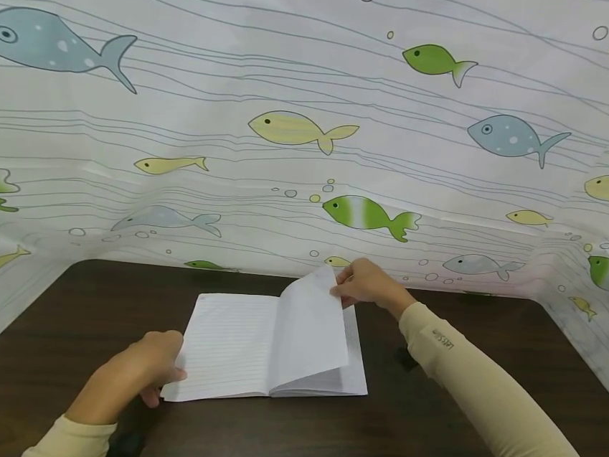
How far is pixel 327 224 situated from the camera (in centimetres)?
60.4

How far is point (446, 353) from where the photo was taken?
355 mm

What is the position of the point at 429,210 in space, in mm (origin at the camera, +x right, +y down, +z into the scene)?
(217, -35, 552)

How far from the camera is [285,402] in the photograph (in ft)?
1.603

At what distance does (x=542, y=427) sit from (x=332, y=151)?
0.449m

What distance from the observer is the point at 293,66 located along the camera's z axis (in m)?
0.405

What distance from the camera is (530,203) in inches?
20.29

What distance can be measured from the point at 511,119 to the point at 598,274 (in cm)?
39.5

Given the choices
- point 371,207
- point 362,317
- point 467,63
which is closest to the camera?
point 467,63

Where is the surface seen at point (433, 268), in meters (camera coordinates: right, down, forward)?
(0.262, 0.091, 0.642)

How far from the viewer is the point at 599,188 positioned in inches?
20.34

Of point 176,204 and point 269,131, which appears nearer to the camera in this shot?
point 269,131

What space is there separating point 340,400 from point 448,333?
0.732ft

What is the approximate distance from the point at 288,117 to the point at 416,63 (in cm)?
18.4

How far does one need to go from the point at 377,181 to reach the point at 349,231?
117 millimetres

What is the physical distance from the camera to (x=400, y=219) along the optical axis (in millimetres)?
572

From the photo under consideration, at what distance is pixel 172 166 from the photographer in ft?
1.647

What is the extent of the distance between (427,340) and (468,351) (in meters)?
0.048

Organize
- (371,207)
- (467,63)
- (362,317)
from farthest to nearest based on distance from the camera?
(362,317)
(371,207)
(467,63)

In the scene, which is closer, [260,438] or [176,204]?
[260,438]

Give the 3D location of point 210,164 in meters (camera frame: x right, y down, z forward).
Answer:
(-0.130, -0.100, 0.510)

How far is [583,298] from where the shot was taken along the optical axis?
608 millimetres

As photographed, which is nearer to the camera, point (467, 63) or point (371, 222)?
point (467, 63)
